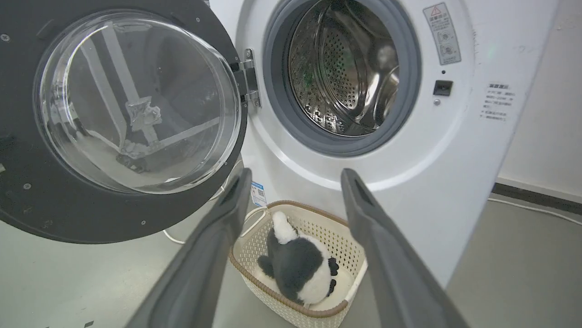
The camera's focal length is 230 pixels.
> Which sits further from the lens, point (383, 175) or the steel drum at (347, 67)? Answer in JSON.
{"estimate": "steel drum at (347, 67)"}
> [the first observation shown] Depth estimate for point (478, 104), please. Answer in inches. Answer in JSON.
{"estimate_in": 11.5}
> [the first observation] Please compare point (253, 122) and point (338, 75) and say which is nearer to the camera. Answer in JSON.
{"estimate": "point (253, 122)"}
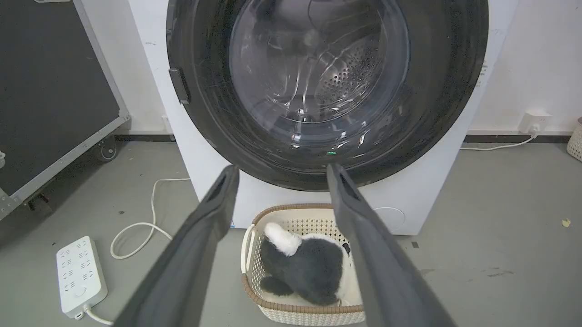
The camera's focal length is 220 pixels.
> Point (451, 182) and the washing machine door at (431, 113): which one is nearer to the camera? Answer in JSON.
{"estimate": "washing machine door at (431, 113)"}
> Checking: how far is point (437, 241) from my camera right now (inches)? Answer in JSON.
{"estimate_in": 24.7}
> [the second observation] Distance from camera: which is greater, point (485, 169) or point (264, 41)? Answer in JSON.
{"estimate": "point (485, 169)"}
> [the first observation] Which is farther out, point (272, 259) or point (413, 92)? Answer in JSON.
{"estimate": "point (272, 259)"}
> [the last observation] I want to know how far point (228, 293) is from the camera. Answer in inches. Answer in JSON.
{"estimate_in": 21.3}
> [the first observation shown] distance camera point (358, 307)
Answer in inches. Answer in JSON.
{"estimate_in": 20.8}
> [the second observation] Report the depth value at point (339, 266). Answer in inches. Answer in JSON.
{"estimate_in": 18.5}
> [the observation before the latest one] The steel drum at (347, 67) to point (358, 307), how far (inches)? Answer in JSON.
{"estimate_in": 27.5}
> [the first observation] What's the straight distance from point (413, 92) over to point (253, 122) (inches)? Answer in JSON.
{"estimate_in": 15.8}
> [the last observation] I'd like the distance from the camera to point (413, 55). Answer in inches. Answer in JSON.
{"estimate_in": 14.4}
